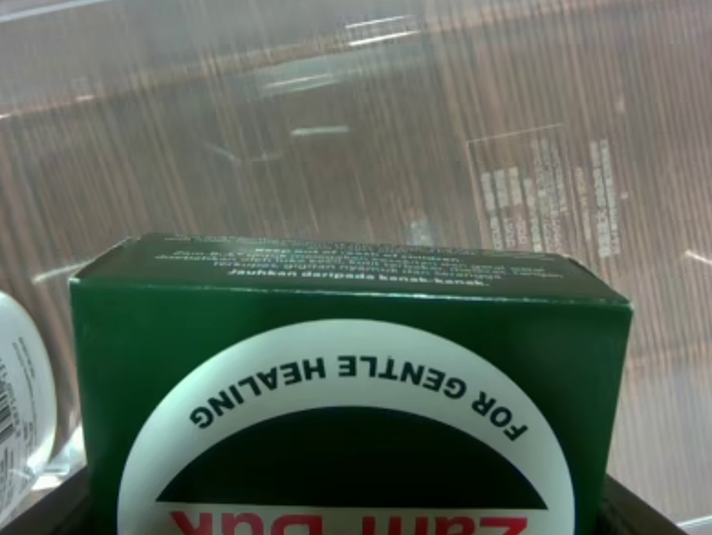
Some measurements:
The estimated depth of pixel (x=136, y=497) from the camera is 2.8 inches.
Relative to the camera, pixel (x=330, y=250) sits at a depth of 3.3 inches.
Pixel (x=690, y=347) appears at a camera distance of 7.6 inches.
A straight line from pixel (x=273, y=171) to pixel (x=196, y=184) would be 0.9 inches long.
